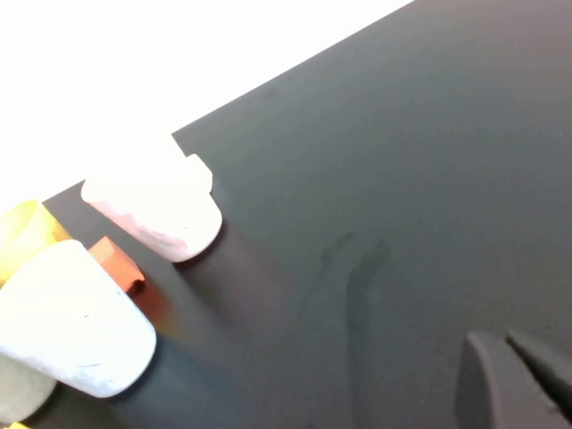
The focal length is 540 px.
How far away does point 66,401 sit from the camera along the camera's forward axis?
1.097 feet

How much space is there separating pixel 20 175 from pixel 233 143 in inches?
13.75

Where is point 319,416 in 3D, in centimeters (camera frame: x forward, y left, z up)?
(23.7, -1.8, -8.6)

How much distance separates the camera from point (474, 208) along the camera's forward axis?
27.1 centimetres

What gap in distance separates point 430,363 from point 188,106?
409mm

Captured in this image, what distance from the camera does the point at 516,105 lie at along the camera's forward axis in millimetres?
307

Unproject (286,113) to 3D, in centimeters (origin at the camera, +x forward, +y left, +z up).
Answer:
(43.6, -0.6, 8.6)

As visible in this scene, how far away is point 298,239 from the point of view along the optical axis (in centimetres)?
32.3

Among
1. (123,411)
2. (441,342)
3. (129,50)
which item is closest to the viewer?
(441,342)

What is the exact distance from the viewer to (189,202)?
353 mm

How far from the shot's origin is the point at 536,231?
244 millimetres

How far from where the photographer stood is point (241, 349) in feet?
0.94

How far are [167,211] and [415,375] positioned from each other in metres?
0.19

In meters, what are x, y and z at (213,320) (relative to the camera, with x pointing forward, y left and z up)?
(0.314, 0.038, -0.058)

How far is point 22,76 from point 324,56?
1.063ft

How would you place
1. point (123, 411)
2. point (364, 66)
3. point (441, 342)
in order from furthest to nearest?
point (364, 66) → point (123, 411) → point (441, 342)

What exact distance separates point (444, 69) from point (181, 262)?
0.22 metres

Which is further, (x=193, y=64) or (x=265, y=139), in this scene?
(x=193, y=64)

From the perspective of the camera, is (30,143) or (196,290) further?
(30,143)

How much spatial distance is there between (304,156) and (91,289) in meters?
0.17

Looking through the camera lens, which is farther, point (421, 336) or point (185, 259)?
point (185, 259)

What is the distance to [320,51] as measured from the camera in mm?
499

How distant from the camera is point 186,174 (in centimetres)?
35.8
